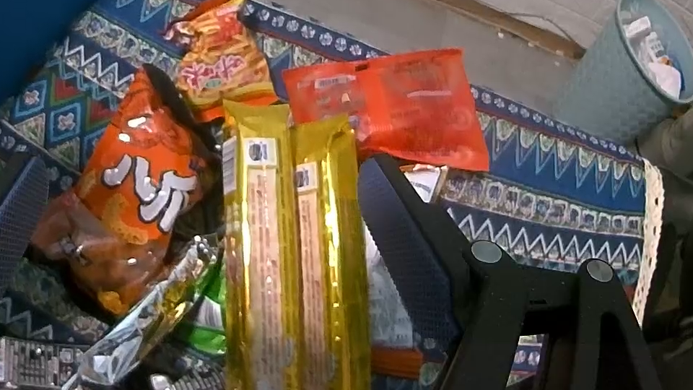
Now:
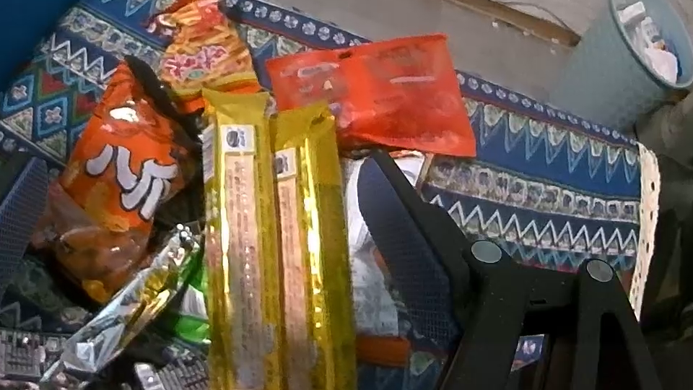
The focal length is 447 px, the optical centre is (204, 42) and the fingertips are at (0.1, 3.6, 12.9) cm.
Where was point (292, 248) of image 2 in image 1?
[312, 263]
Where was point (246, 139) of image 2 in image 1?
[268, 152]
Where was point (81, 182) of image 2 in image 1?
[98, 192]
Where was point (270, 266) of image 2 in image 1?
[291, 281]
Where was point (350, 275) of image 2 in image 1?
[367, 289]
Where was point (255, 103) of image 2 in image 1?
[276, 116]
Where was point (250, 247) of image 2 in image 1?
[272, 261]
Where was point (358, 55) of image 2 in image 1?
[375, 68]
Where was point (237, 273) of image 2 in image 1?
[259, 287]
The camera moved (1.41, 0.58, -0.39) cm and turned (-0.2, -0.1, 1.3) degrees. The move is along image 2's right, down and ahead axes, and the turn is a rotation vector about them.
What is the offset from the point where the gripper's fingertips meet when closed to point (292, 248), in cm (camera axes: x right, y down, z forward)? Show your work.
In image 1: (312, 263)
Lens distortion: too large to triangulate
Estimated depth ≈ 22.5 cm
Right of the camera ≈ 4.9 cm
Down from the camera ≈ 11.4 cm
Offset = (right, down, depth) − fingertips = (4.9, 11.4, 22.5) − (0.1, 3.6, 12.9) = (4.8, 7.8, 9.6) cm
Would closing now pinch that exact spot? no
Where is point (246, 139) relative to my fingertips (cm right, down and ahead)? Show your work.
In image 1: (268, 152)
Lens distortion: small
Without the rotation = (268, 152) rotated by (0.2, 0.1, -1.3) degrees = (271, 149)
Disparity in x = 271 − 246 = 25 px
Pixels from centre = 271 − 204 = 67 px
Depth = (focal length × move right − pixels from centre × move ahead) ÷ disparity = (447 × 1.41 − 67 × (-0.39)) ÷ 25 = (630.27 − (-26.13)) ÷ 25 = 656.4 ÷ 25 = 26.3 cm
Right of the camera = (x − centre x) × depth ÷ focal length = (246 − 204) × 26.3 ÷ 447 = 2.5 cm
Down from the camera = (y − centre y) × depth ÷ focal length = (139 − 42) × 26.3 ÷ 447 = 5.7 cm
Offset = (right, down, depth) − fingertips = (2.5, 5.7, 26.3) − (0.1, 3.6, 12.9) = (2.4, 2.1, 13.4) cm
Would closing now pinch that exact spot? no
